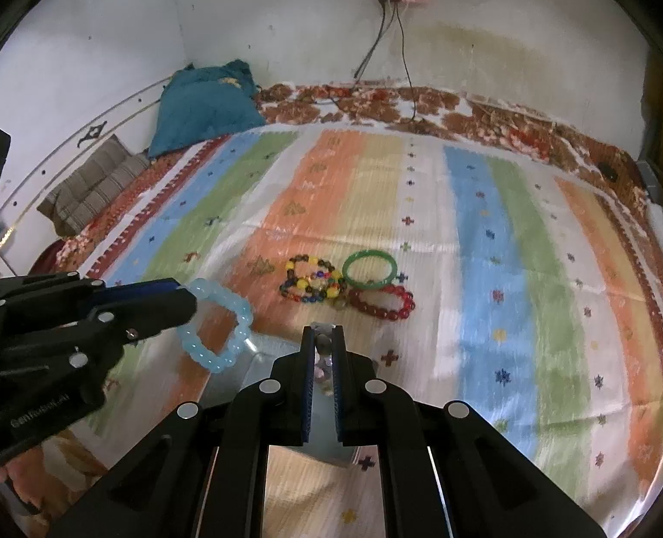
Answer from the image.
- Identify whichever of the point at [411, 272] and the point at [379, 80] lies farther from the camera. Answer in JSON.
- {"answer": "point at [379, 80]"}
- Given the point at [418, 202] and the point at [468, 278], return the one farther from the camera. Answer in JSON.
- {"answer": "point at [418, 202]"}
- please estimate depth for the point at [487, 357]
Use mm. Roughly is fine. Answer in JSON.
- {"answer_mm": 255}
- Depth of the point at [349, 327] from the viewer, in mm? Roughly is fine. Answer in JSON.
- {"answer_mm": 300}
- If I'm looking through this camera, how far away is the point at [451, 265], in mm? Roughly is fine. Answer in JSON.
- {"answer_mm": 342}
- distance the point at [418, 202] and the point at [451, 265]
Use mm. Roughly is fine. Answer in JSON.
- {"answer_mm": 146}
